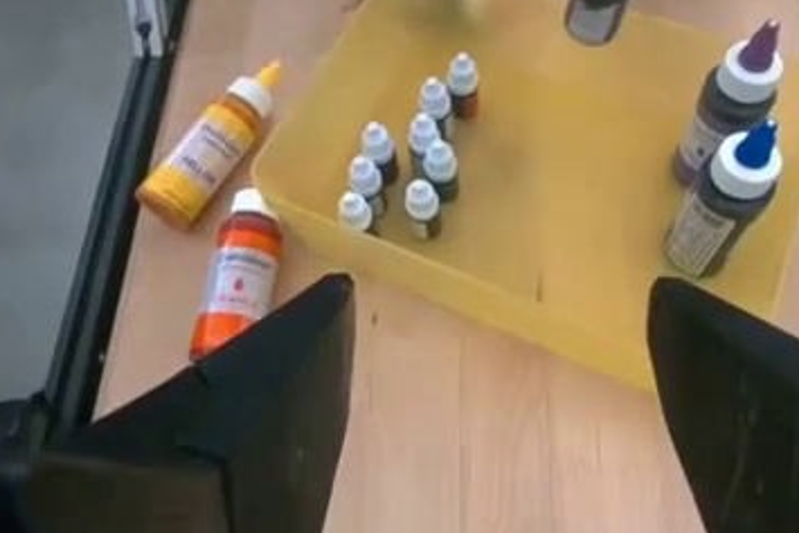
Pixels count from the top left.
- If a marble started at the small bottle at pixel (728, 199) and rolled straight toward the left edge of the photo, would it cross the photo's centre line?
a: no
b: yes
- b
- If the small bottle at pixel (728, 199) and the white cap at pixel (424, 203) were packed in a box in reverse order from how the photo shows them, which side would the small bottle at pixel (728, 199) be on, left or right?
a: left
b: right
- a
